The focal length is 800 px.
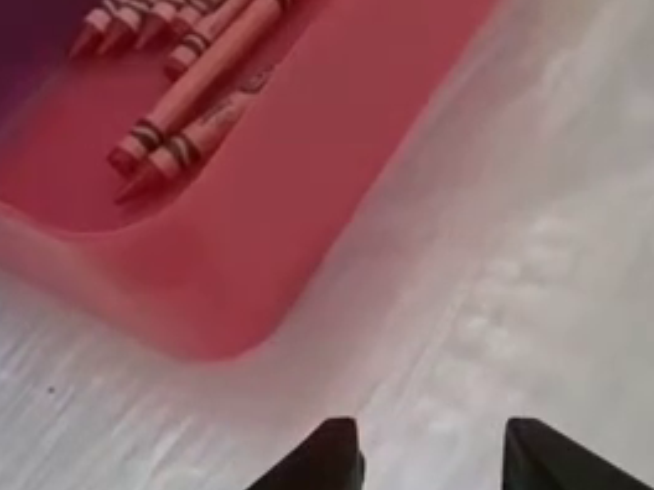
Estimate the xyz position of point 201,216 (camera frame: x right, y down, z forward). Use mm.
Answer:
(-22, -5, 142)

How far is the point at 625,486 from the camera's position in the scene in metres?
0.08

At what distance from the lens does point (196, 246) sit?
146 millimetres

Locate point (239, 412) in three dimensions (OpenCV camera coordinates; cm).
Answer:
(-2.0, 3.9, 18.2)

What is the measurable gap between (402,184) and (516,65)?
2.02 inches

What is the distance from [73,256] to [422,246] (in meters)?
0.09

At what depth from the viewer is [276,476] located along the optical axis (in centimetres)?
8.6

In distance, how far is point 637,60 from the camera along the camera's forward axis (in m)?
0.22

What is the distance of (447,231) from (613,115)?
0.186ft

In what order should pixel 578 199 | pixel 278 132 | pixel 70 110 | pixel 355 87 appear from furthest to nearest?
pixel 70 110, pixel 578 199, pixel 355 87, pixel 278 132

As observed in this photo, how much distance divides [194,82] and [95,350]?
3.17 inches

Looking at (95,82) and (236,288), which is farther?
(95,82)

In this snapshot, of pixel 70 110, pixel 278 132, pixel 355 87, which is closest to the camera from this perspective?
pixel 278 132

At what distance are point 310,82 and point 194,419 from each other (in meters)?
0.08

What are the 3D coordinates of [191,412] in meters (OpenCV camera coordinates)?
(-0.031, 0.039, 0.184)

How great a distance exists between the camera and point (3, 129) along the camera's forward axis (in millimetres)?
245

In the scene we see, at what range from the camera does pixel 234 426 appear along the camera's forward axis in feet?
0.59

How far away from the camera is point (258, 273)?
6.79 inches

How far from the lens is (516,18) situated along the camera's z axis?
241 mm

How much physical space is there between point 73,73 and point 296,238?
11.3 cm

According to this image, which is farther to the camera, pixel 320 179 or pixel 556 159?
pixel 556 159

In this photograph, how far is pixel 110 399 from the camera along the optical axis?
7.47 inches
